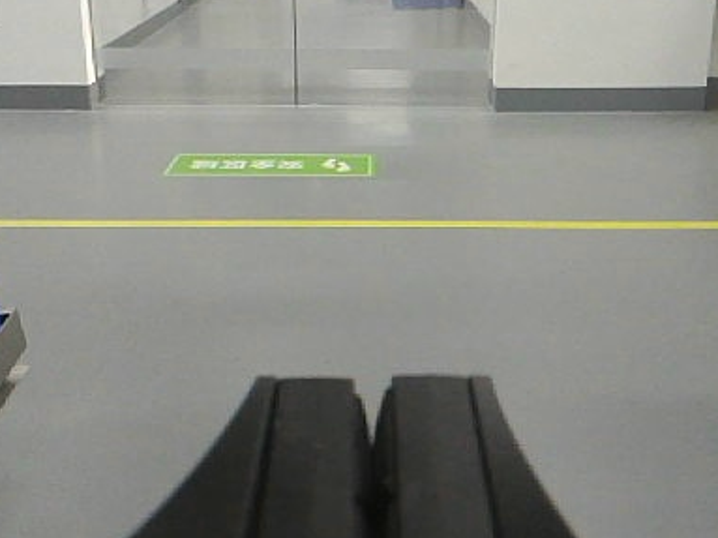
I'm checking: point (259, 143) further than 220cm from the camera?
yes
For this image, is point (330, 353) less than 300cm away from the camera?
yes
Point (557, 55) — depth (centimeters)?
Estimated at 393.2cm.
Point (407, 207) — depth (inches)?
The depth is 113.7in.
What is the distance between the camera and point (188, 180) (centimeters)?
That's 312.4cm.
